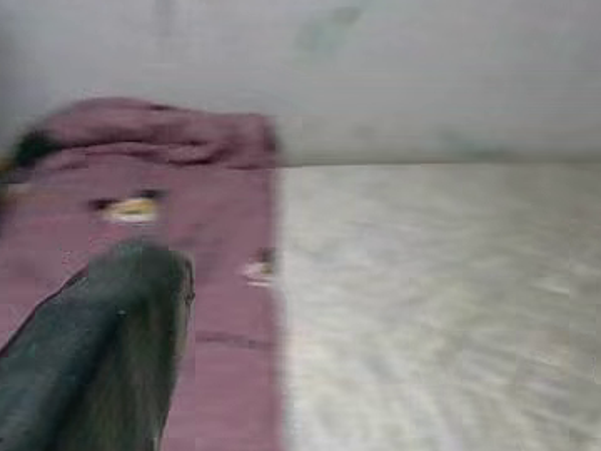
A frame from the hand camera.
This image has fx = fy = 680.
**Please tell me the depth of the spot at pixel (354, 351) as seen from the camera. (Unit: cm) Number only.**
77.9

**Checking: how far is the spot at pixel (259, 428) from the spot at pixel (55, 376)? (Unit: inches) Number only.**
24.2

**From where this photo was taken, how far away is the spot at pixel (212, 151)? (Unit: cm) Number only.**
121.2

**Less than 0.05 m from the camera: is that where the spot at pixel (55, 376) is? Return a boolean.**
False

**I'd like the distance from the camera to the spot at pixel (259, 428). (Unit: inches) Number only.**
25.6

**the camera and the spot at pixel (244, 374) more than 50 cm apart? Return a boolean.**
True

